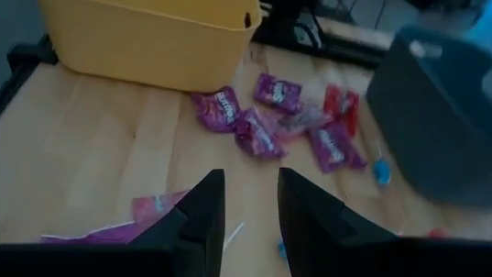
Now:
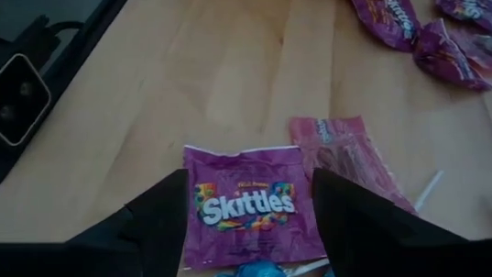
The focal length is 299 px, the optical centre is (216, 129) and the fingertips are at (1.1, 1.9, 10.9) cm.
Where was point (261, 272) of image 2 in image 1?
out of view
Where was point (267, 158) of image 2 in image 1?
[110, 234]
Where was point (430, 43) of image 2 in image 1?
[242, 126]
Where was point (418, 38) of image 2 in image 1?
[237, 122]
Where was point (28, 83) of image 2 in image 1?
out of view
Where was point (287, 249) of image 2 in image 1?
out of view
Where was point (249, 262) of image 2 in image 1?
out of view
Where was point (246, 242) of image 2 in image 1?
out of view
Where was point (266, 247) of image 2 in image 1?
out of view
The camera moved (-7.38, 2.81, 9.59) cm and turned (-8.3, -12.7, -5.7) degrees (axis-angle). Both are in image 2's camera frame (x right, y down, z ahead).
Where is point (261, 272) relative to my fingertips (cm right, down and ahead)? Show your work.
Match in image 1: out of view, so can't triangulate
Estimated depth ≈ 15.4 cm
Right of the camera ≈ 2.4 cm
Down from the camera ≈ 7.5 cm
From the fingertips = (right, down, depth) - fingertips = (2.4, 7.5, 15.4) - (1.1, 1.9, 10.9) = (1.3, 5.6, 4.5) cm
Would closing now pinch that exact spot? no
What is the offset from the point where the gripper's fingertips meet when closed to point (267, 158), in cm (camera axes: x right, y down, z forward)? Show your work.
Match in image 1: (110, 234)
Lens distortion: small
Without the rotation = (110, 234) rotated by (8.3, 12.7, 5.7) degrees = (176, 176)
Disparity in x = 176 - 267 = -91 px
Pixels from centre = 176 - 216 = -40 px
Depth = (focal length × move right - pixels from centre × move ahead) / disparity = (299 × (-7.38) - (-40) × 9.59) / (-91) = (-2206.62 - (-383.6)) / (-91) = -1823.02 / (-91) = 20.0 cm
Right of the camera = (x - centre x) × depth / focal length = (267 - 216) × 20.0 / 299 = 3.4 cm
Down from the camera = (y - centre y) × depth / focal length = (158 - 129) × 20.0 / 299 = 1.9 cm
From the fingertips = (right, down, depth) - fingertips = (3.4, 1.9, 20.0) - (1.1, 1.9, 10.9) = (2.3, 0.0, 9.1) cm
Would closing now pinch that exact spot? no
